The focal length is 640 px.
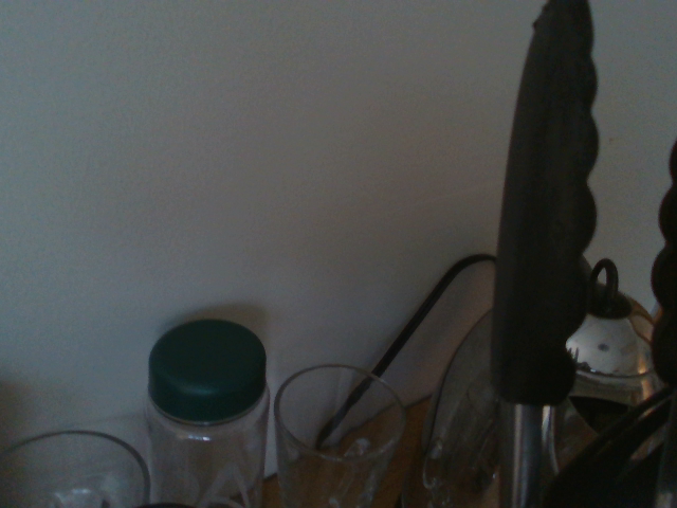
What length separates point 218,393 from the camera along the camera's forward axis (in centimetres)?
33.6

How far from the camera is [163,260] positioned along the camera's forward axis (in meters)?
0.36

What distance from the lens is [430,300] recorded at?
53.6 cm

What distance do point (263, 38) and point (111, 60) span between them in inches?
3.06

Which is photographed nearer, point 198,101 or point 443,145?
point 198,101

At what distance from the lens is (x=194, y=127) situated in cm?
32.7

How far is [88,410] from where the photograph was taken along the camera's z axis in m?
0.38

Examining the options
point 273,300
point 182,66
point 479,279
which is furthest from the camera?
point 479,279

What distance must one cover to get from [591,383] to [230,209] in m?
0.23

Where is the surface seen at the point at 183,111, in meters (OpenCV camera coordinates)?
(-0.077, -0.071, 0.319)

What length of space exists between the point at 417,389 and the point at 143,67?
410 mm

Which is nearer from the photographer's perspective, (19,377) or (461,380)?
(19,377)

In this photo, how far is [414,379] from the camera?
591 mm

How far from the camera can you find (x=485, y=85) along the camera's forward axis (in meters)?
0.44

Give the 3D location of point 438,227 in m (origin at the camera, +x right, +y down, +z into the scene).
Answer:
(0.077, -0.022, 0.494)

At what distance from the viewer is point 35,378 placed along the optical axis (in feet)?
1.13

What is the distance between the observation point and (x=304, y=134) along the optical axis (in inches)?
14.59

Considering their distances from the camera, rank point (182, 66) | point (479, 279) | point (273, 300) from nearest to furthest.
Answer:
point (182, 66) < point (273, 300) < point (479, 279)

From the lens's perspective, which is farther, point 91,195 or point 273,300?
point 273,300

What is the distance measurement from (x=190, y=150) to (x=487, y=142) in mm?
237

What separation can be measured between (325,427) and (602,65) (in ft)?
1.16

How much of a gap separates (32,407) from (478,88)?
340mm

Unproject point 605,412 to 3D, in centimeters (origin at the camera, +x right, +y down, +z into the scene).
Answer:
(15.4, 9.0, 37.2)
